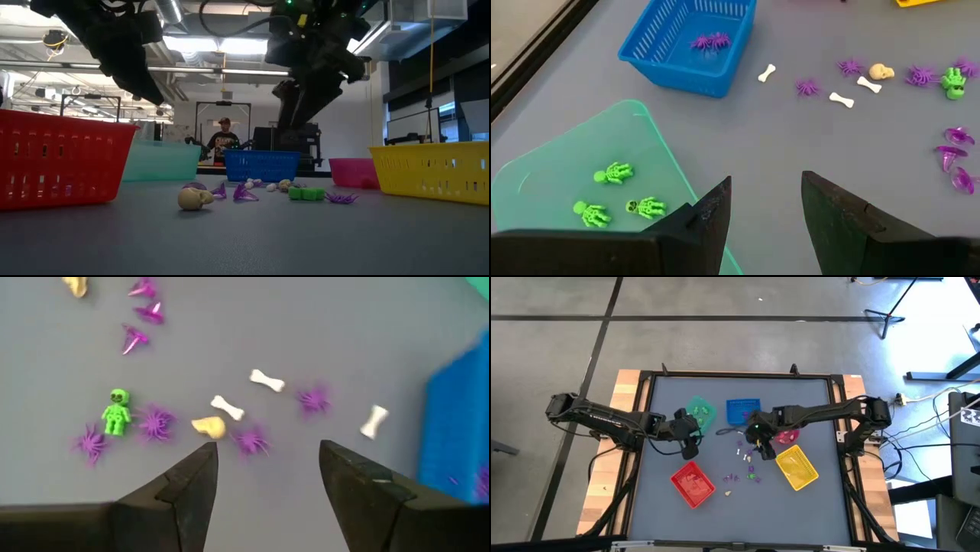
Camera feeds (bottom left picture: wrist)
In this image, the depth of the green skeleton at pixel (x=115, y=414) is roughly 18.4 cm.
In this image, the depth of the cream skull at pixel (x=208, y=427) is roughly 18.1 cm.
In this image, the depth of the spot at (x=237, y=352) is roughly 19.8 cm.
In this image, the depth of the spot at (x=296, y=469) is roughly 18.7 cm.
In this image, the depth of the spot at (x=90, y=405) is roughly 19.4 cm.
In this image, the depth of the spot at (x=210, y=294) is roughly 20.3 cm.
